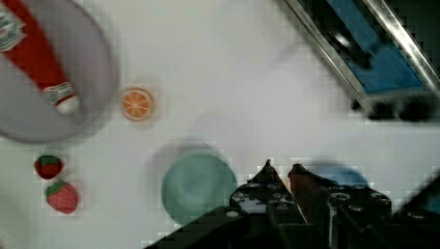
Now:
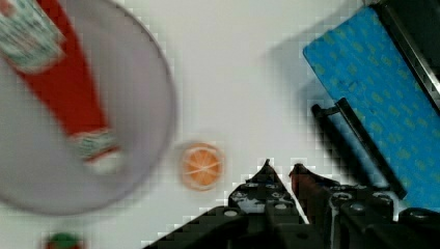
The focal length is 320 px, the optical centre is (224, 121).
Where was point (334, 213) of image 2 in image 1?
on the gripper
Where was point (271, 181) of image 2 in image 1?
on the gripper
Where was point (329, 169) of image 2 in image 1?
hidden
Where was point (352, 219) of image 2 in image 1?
on the gripper
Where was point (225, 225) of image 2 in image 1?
on the gripper
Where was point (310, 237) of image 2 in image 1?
on the gripper
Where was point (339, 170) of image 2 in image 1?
hidden
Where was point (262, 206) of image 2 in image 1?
on the gripper
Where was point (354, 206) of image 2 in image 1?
on the gripper
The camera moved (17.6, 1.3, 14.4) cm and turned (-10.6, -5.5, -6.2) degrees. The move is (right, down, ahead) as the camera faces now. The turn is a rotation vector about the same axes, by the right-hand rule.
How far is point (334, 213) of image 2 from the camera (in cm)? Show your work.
Same point in image 1: it moves with the camera, so can't triangulate
Depth ≈ 11.9 cm
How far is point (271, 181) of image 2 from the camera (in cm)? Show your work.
Same point in image 1: it moves with the camera, so can't triangulate
Depth ≈ 14.6 cm
